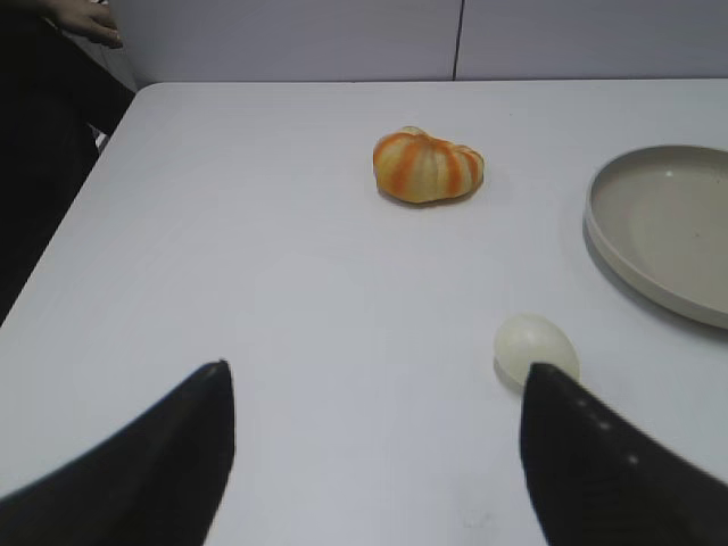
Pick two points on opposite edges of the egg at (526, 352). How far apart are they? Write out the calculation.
Physical size ≈ 5.2 cm
Endpoints: (493, 360), (570, 342)
Size in pixels = √((570 - 493)² + (360 - 342)²) = 79 px
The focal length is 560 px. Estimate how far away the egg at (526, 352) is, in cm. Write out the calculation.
Depth = focal length × physical size / size in pixels = 560 × 5.2 / 79 = 36.9 cm
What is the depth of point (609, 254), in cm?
44.1
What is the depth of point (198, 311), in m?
0.452
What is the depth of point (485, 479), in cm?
34.1
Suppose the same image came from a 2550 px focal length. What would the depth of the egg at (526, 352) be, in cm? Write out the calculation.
Depth = focal length × physical size / size in pixels = 2550 × 5.2 / 79 = 167.8 cm
